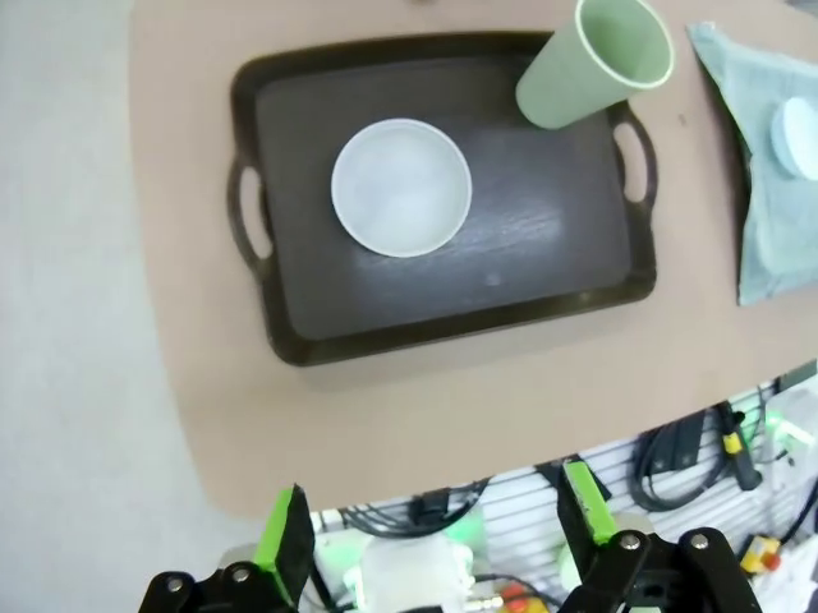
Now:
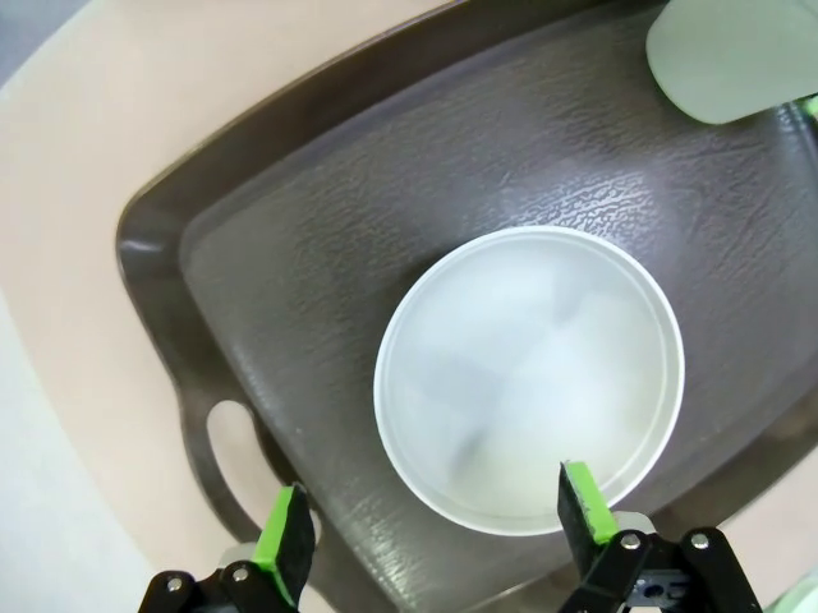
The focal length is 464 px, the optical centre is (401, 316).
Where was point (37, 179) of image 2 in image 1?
[172, 36]
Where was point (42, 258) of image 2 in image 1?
[158, 74]
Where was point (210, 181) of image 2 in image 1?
[264, 73]
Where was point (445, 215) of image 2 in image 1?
[362, 125]
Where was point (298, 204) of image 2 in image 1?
[300, 98]
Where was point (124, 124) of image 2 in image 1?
[233, 31]
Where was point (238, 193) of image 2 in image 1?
[275, 83]
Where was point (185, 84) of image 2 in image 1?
[270, 27]
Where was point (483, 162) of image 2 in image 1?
[388, 110]
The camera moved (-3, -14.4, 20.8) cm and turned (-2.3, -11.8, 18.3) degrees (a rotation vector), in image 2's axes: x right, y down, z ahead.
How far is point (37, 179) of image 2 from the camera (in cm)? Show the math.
Same point in image 1: (172, 36)
Lens distortion: too large to triangulate
Depth ~ 18.8 cm
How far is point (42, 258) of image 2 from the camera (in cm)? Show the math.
Same point in image 1: (158, 74)
Lens distortion: too large to triangulate
Depth ~ 19.3 cm
